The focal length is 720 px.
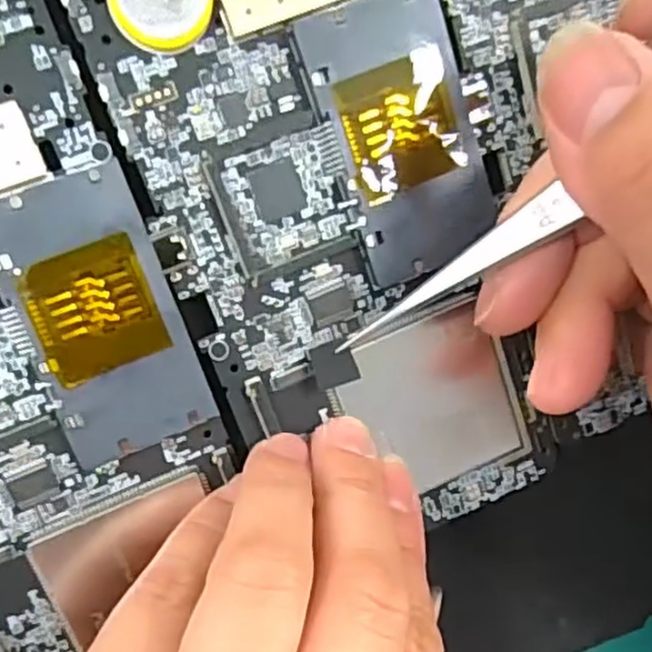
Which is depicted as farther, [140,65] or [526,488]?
[526,488]

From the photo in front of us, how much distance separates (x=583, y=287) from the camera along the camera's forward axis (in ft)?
0.497

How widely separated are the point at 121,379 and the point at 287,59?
0.076 m

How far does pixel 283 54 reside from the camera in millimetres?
162

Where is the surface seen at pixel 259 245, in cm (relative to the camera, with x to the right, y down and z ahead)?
(-1.5, -1.6, 16.3)

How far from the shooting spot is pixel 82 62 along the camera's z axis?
15.2cm

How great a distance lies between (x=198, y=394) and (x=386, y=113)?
73mm

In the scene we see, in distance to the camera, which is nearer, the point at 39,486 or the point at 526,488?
the point at 39,486

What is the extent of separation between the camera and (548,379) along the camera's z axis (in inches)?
5.85

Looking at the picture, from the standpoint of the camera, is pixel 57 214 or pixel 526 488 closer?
pixel 57 214

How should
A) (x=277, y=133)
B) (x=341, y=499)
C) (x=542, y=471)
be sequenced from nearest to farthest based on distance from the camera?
(x=341, y=499) → (x=277, y=133) → (x=542, y=471)

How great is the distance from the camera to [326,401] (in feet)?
0.559

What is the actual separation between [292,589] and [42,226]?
0.284 feet

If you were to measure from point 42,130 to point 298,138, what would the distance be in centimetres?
5.2

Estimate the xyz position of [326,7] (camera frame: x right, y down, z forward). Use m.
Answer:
(0.000, -0.063, 0.161)

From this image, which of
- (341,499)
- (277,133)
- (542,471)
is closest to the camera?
(341,499)

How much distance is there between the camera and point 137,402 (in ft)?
0.504

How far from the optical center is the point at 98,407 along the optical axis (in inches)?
5.95

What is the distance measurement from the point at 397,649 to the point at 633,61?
0.348 feet

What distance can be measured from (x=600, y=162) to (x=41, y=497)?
127 mm

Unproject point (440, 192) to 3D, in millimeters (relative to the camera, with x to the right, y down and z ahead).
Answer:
(25, -28, 171)

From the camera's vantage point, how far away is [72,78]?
0.152 metres

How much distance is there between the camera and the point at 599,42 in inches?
5.09
